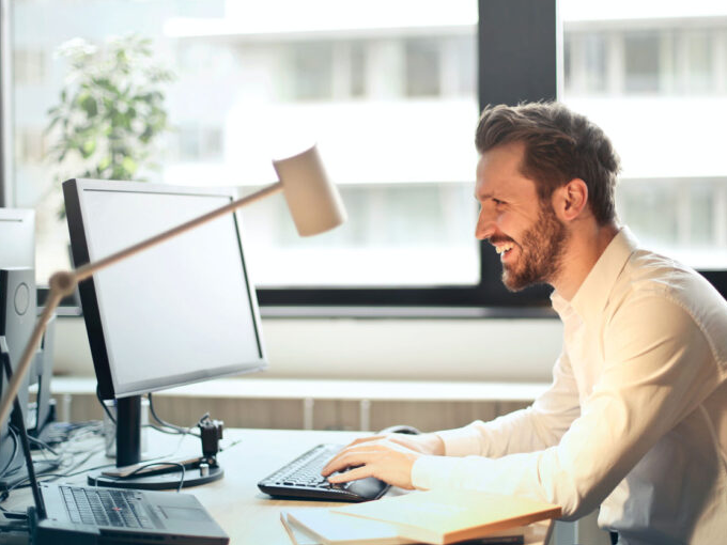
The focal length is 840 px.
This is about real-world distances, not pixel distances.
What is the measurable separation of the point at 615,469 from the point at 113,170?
2070 mm

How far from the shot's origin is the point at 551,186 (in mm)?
1500

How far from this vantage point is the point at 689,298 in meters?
1.29

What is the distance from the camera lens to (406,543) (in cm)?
111

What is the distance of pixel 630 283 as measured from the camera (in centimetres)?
135

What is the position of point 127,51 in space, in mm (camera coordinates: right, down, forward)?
(-812, -760, 2900)

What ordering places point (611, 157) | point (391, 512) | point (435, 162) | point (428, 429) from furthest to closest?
point (435, 162) > point (428, 429) > point (611, 157) > point (391, 512)

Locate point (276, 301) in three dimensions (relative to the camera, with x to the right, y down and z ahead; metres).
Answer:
(-0.30, 0.10, 2.91)

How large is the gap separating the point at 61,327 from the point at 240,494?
168 cm

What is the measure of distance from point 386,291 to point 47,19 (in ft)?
5.21

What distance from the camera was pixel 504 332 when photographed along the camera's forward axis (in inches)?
104

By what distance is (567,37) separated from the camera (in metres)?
2.76

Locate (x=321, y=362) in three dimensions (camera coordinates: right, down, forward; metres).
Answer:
(-0.14, 0.30, 2.75)

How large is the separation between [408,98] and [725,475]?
186cm

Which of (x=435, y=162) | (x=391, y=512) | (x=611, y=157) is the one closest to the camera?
(x=391, y=512)

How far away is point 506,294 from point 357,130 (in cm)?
75

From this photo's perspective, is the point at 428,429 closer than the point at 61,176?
Yes

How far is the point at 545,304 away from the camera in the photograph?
2730 mm

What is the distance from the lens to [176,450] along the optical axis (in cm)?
170

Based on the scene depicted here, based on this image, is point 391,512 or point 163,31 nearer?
point 391,512

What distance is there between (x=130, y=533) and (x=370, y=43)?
2.11m

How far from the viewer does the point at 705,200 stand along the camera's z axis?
2714 millimetres

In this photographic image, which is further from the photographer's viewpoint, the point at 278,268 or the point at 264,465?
the point at 278,268
